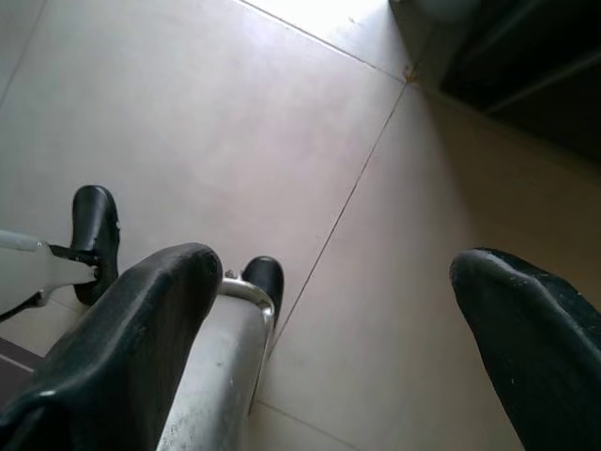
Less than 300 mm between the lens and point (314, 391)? no
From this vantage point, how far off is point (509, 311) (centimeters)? The distance between the lens and point (509, 311) is 7.7 cm.
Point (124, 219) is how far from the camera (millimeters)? The depth of point (124, 219) is 661 mm.
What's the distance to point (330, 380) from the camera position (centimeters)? In camera coordinates, point (330, 380) has a depth of 65.5 cm.
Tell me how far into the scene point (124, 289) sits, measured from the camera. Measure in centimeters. From the viewpoint of this photo, point (124, 289) is 6.9 cm away.
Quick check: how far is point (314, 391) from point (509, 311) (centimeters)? Measured in 3D, the distance from point (314, 391) to point (509, 311) is 64.1 cm.
